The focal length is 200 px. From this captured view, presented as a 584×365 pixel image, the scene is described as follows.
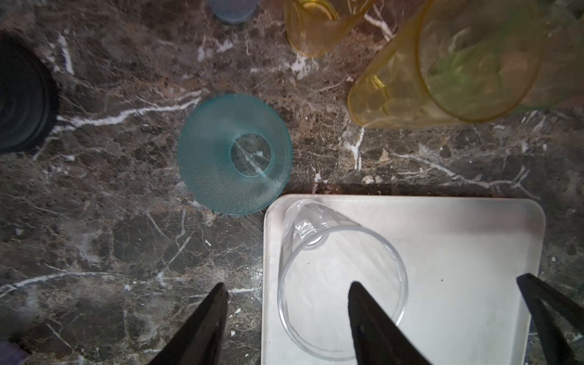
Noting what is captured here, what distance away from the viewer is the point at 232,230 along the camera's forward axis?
0.869 feet

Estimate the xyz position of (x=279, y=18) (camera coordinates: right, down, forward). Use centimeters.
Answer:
(-0.7, -17.6, 24.4)

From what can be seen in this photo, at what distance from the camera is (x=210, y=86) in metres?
0.246

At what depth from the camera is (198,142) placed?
0.141m

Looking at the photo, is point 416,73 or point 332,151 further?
point 332,151

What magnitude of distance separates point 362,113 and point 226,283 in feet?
0.846

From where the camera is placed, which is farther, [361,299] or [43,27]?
[43,27]

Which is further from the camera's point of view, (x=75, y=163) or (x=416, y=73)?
(x=75, y=163)

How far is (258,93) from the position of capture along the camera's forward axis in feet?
0.824

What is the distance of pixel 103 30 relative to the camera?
0.763 feet

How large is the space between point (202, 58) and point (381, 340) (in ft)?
0.930

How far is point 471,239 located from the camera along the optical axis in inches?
11.22

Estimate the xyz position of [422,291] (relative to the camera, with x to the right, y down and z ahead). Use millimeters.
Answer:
(191, 151, 288)

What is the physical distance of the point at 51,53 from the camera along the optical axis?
231 mm

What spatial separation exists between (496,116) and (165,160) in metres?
0.304

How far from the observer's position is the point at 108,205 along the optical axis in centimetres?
25.1

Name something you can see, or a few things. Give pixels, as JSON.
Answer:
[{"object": "teal glass", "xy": [233, 154]}, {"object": "clear glass", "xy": [341, 284]}]

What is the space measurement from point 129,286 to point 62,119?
0.203 metres
